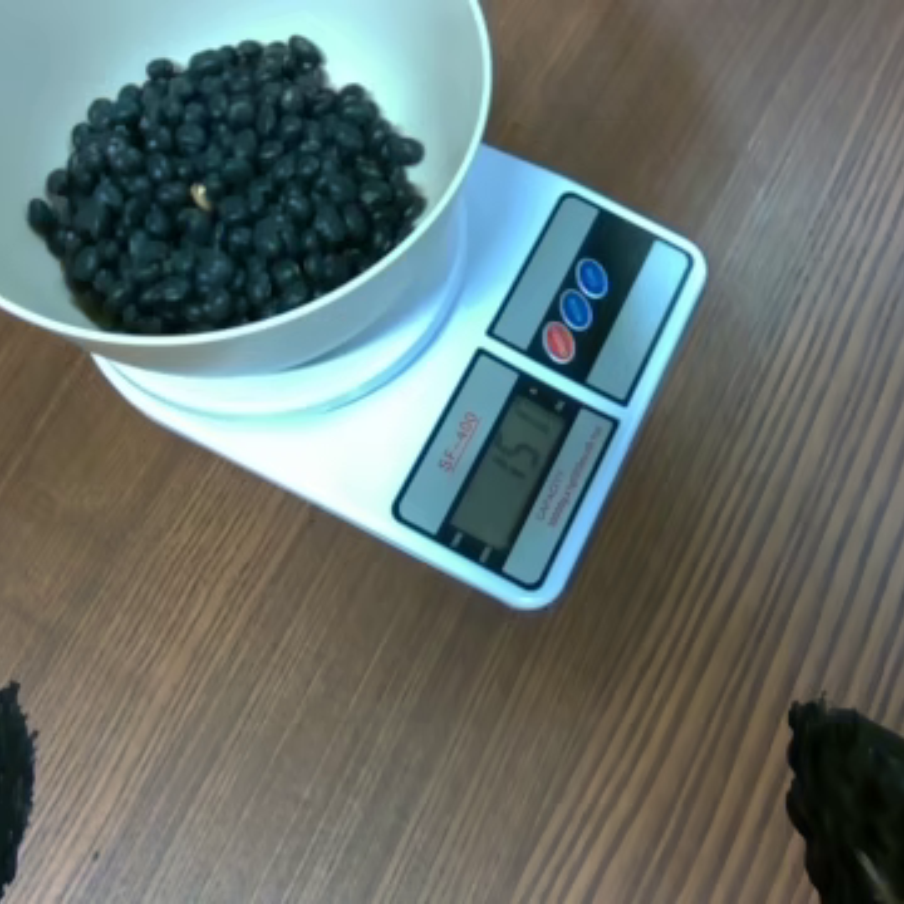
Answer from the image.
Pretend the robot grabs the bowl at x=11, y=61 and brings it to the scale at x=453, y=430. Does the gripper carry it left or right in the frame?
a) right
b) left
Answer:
a
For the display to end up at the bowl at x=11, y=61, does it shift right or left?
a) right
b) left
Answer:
b
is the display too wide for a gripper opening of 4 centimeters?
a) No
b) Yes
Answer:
a
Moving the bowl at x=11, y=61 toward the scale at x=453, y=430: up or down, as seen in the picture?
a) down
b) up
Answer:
a
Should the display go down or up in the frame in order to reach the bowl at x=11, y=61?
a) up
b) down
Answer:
a
